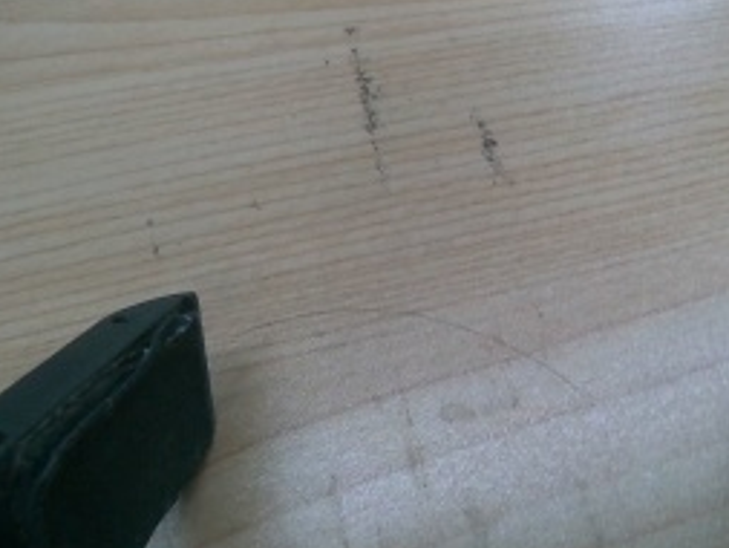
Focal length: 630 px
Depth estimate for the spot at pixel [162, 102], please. Roughly 0.132 meters
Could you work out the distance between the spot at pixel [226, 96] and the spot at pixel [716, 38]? Roughly 0.102 meters
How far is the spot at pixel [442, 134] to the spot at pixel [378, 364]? Roughly 0.048 meters
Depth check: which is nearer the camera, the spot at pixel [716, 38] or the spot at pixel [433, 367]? The spot at pixel [433, 367]
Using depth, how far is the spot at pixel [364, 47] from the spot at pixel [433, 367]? Roughly 0.072 meters
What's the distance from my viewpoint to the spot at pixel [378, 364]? Roughly 0.101 meters
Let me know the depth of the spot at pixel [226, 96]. Roughly 0.131 meters
